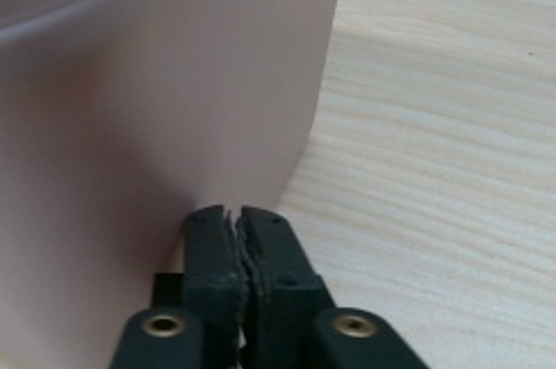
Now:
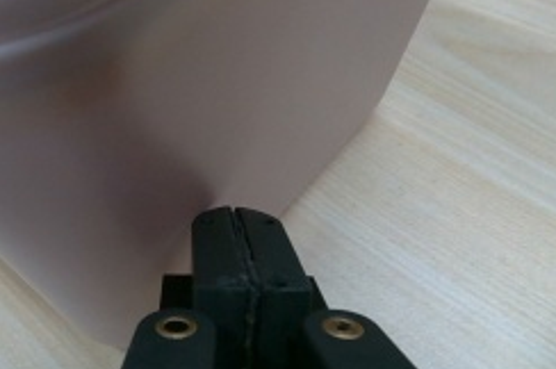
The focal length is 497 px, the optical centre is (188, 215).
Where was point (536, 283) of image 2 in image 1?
out of view
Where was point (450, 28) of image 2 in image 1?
hidden
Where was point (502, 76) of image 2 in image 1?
out of view
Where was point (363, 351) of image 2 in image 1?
on the gripper
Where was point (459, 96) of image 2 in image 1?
out of view
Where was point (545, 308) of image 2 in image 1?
out of view
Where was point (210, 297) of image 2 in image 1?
on the gripper
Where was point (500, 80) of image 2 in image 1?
out of view
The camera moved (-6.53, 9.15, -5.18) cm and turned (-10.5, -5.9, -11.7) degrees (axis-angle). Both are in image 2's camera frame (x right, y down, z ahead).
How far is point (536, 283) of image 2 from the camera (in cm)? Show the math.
In image 1: out of view, so can't triangulate
Depth ≈ 16.0 cm
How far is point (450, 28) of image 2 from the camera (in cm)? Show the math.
In image 1: hidden, so can't triangulate
Depth ≈ 21.5 cm
